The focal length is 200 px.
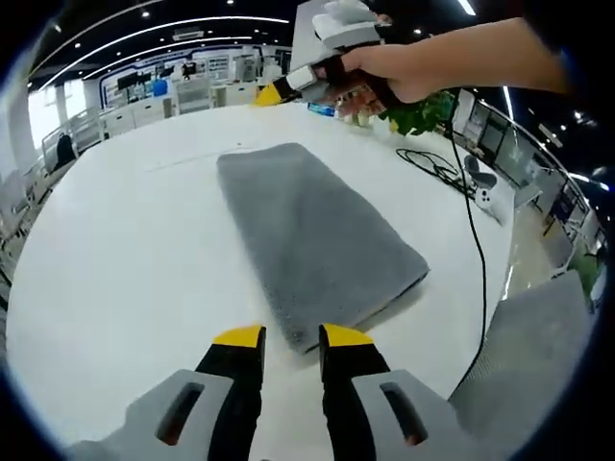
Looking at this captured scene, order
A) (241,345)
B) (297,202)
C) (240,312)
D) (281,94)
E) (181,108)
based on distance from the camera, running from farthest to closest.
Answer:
(181,108), (297,202), (281,94), (240,312), (241,345)

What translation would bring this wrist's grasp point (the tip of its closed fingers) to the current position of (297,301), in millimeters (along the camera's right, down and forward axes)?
(-1, 9, 51)

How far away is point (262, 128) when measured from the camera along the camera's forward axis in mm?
557

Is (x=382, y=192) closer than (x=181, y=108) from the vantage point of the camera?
Yes

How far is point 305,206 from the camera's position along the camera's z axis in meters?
0.278

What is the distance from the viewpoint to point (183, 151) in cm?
40.8

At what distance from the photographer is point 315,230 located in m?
0.243

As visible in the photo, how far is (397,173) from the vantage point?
442mm

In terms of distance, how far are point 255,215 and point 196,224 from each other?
8.1 cm

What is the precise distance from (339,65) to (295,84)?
5.7 centimetres

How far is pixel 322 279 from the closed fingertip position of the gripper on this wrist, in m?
0.071

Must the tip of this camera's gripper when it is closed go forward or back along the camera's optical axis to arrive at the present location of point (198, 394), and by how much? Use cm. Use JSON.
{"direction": "back", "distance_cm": 7.7}

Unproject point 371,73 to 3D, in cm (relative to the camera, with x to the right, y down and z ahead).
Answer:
(7.2, -16.6, 15.3)

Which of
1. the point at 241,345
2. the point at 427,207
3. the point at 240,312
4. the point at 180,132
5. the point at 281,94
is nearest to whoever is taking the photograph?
the point at 241,345

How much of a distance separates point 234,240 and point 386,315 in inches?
7.52

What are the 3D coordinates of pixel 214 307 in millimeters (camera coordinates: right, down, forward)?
(-83, 70, 173)

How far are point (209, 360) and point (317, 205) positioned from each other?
23.9 centimetres

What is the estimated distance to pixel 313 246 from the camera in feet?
0.737

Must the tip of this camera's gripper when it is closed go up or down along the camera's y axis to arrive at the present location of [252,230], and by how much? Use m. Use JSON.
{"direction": "up", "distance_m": 0.054}

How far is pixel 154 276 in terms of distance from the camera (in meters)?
0.182

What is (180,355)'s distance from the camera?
0.132 metres

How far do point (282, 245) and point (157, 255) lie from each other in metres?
0.156

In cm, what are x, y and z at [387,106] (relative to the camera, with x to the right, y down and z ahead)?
(10.8, -16.1, 20.3)

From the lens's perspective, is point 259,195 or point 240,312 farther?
point 259,195

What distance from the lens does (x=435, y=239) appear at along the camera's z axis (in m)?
0.285

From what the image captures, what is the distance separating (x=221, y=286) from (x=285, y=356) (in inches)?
3.67

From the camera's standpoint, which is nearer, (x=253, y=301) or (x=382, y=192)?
(x=253, y=301)
